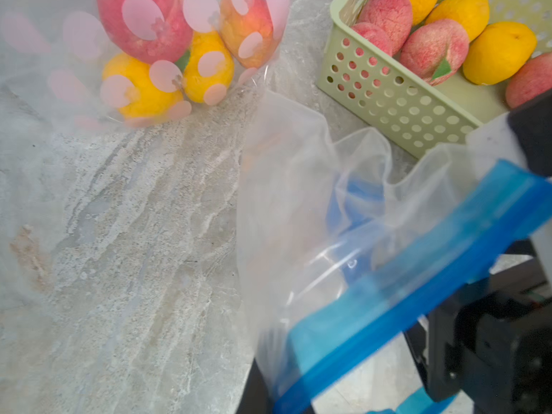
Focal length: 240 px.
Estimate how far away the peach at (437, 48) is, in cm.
25.7
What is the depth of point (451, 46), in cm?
25.7
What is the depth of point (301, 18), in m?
0.315
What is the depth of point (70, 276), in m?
0.206
